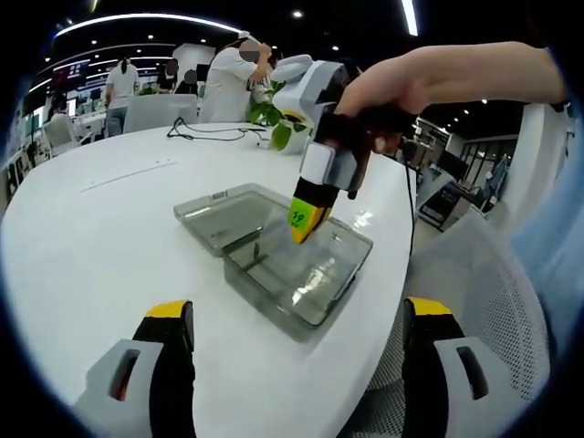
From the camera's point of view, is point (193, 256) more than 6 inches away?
Yes.
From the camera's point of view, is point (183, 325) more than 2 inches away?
Yes.
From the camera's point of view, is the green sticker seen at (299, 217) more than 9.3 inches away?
No.
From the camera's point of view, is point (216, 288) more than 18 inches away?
No.
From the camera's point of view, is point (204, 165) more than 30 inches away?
No.
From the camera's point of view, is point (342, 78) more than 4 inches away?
Yes.
